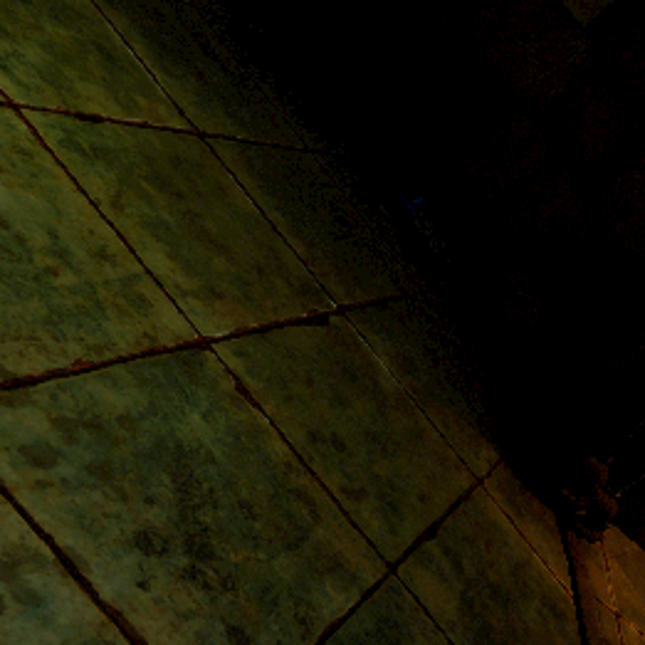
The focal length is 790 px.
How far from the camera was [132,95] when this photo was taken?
4.20 metres

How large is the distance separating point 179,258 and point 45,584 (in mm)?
1710

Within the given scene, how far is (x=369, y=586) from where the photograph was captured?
2.78 meters

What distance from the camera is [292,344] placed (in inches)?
142

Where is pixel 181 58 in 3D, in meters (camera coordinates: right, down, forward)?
(-0.70, -1.37, 4.94)

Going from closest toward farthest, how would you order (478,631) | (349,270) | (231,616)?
(231,616) → (478,631) → (349,270)

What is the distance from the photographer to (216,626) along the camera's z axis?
7.32ft

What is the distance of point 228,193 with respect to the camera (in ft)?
13.7

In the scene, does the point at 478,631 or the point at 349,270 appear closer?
the point at 478,631

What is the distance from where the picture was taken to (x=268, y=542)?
2.61 metres

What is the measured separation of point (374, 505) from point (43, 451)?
1.32 meters

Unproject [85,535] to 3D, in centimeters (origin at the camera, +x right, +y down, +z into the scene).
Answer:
(-62, 58, 220)

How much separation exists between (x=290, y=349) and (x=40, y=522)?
5.21ft

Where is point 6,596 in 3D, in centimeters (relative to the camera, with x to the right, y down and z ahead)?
(-72, 66, 193)

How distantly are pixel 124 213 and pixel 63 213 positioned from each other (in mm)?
311

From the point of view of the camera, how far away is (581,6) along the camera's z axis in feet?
18.1

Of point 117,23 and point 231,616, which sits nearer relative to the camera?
point 231,616

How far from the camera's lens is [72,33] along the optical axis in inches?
166

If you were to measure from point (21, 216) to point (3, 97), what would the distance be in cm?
66

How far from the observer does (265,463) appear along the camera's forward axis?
2901 mm

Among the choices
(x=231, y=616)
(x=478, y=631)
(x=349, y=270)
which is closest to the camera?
(x=231, y=616)

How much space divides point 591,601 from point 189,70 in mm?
3610
